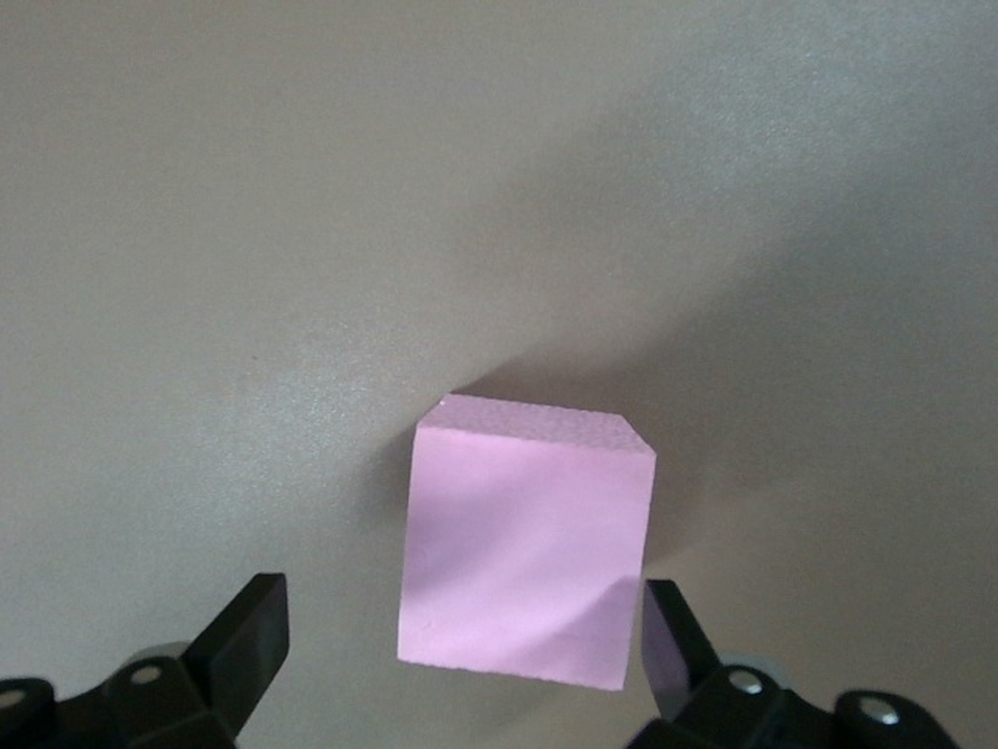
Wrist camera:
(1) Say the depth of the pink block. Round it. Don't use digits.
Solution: six inches
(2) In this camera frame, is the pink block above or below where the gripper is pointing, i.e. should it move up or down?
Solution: up
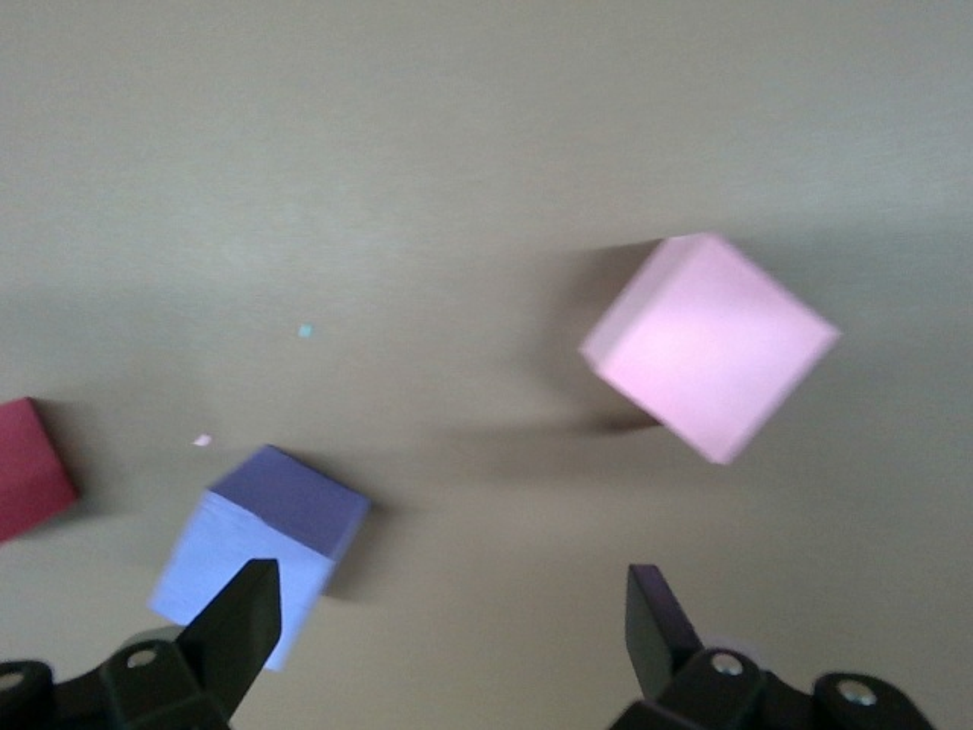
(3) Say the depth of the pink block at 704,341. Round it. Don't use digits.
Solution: eight inches
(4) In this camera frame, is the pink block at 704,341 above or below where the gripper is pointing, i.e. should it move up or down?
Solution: up
